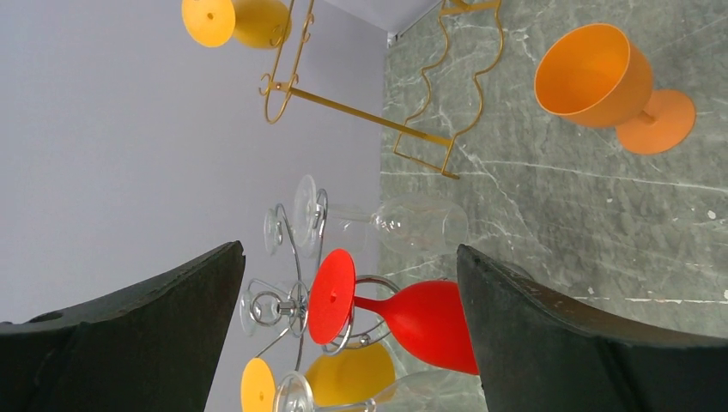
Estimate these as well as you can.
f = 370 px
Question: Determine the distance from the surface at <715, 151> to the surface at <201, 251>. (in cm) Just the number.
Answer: 70.9

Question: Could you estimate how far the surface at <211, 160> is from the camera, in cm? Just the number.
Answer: 67.9

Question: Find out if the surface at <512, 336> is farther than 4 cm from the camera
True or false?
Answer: True

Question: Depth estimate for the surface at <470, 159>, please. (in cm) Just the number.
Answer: 64.5

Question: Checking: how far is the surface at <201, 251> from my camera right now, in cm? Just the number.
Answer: 64.7

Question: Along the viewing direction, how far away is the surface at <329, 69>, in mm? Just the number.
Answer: 851

